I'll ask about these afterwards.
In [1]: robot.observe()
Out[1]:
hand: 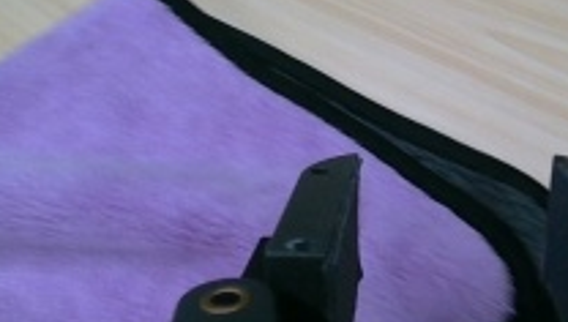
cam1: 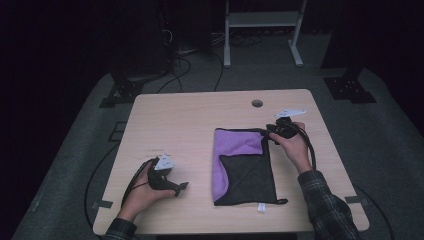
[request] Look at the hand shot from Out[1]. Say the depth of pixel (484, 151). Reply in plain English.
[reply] 17.2 centimeters or so.
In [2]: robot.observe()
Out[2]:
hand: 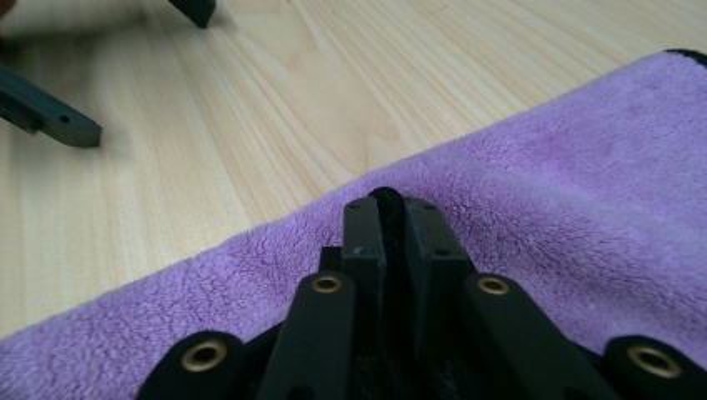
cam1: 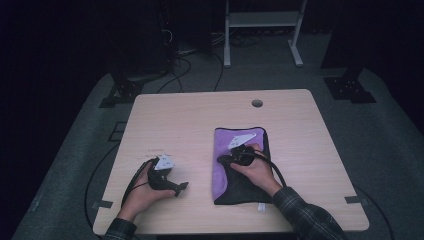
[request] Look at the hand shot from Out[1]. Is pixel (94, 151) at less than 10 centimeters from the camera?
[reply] no
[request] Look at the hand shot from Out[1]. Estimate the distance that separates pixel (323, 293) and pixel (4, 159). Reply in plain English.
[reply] About 16.1 centimeters apart.
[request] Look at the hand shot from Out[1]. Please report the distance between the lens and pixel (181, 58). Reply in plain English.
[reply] About 21.6 centimeters.
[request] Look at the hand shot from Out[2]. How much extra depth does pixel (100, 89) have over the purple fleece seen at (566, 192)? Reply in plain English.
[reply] Depth difference is 7.1 centimeters.
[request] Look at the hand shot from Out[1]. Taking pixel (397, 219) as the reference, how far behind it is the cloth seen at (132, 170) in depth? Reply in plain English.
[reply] The cloth seen at (132, 170) is farther by 3.1 centimeters.
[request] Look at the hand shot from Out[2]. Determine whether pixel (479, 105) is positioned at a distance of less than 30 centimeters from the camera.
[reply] yes
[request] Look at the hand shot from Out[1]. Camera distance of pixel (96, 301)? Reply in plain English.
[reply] Pixel (96, 301) sits about 16.5 centimeters away.
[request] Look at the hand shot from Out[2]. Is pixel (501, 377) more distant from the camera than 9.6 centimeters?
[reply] no
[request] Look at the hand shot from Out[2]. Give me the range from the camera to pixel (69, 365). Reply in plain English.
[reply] About 8.5 centimeters.
